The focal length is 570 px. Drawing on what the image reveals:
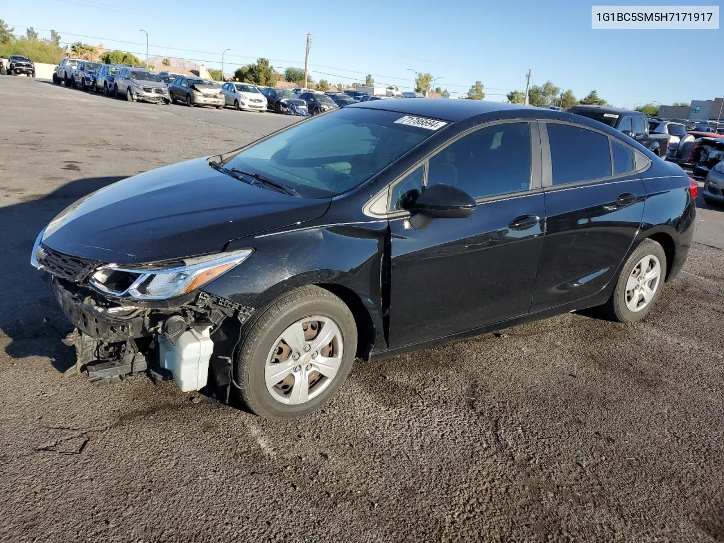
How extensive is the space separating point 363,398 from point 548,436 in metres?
1.09

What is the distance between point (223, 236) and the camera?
290 cm

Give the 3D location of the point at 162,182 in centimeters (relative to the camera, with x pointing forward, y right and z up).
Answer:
(379, -132, 59)

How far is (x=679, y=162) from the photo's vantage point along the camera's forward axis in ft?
64.1

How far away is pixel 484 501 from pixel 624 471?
870 millimetres

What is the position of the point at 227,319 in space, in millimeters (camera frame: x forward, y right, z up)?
(2873, -673, -242)

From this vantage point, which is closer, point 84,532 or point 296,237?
point 84,532

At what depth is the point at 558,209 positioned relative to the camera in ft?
13.0

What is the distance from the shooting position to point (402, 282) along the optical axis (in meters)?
3.32

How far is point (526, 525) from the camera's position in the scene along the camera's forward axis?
260 cm

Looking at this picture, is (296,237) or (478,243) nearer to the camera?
(296,237)

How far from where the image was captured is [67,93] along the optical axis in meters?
30.0

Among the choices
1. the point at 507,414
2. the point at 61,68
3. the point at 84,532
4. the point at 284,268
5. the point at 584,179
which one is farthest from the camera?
the point at 61,68

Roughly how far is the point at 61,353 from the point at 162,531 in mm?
1700

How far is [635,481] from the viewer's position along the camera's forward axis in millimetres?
2965

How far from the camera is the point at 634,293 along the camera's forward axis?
4.89m

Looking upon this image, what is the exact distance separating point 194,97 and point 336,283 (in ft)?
95.8

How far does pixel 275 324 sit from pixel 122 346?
80 centimetres

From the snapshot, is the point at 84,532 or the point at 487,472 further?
the point at 487,472

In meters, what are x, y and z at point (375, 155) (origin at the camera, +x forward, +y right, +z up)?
(3.60, 0.09, 0.73)

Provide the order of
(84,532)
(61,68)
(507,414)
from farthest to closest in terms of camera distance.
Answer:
1. (61,68)
2. (507,414)
3. (84,532)

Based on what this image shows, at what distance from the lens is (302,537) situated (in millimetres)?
2408

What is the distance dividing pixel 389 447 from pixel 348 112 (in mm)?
2565
